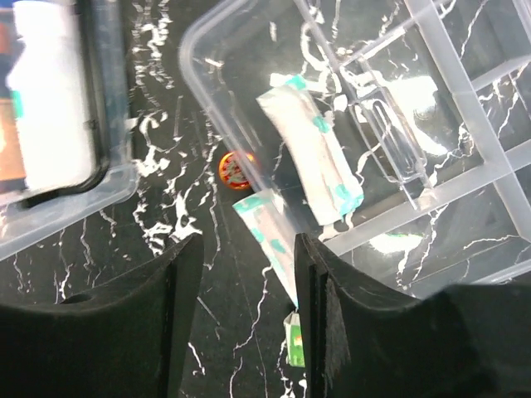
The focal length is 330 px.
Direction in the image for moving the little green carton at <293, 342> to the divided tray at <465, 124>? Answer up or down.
up
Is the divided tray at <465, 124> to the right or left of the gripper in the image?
right
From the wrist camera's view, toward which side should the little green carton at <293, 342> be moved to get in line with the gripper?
left
